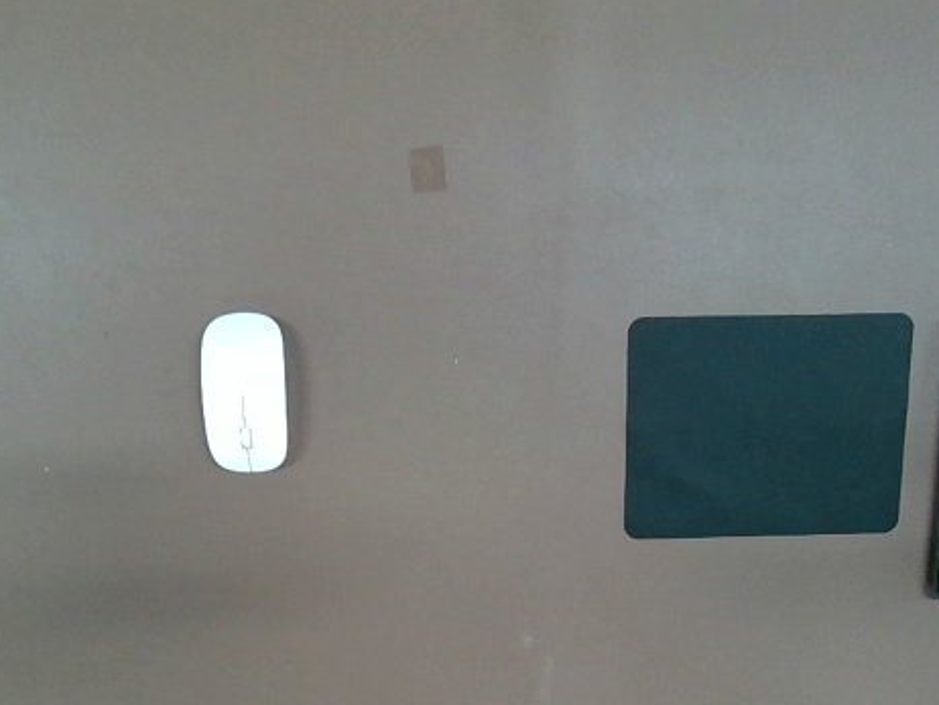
Please work out how wide the mouse is. -> 6.0 centimetres
how long the mouse is? -> 11.5 centimetres
What's the depth to the mouse? -> 56.0 centimetres
